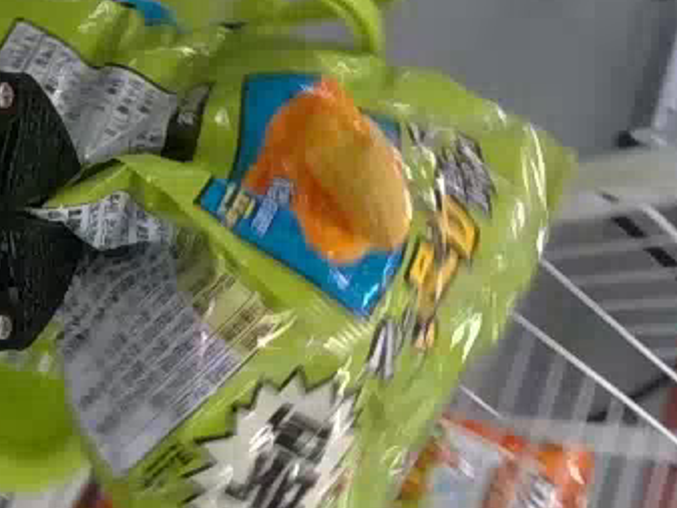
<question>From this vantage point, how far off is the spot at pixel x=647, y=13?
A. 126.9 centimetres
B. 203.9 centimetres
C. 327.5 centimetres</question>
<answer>B. 203.9 centimetres</answer>
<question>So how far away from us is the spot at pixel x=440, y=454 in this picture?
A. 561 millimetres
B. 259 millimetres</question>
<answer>A. 561 millimetres</answer>
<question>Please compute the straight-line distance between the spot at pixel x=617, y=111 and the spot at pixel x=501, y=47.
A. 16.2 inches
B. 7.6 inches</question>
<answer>A. 16.2 inches</answer>
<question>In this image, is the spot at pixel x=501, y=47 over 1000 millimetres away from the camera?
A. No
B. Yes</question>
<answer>B. Yes</answer>
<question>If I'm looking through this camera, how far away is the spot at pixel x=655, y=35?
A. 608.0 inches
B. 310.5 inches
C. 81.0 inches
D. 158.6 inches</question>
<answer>C. 81.0 inches</answer>
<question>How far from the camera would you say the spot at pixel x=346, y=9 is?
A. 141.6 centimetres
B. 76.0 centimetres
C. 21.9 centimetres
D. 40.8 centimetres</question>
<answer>C. 21.9 centimetres</answer>
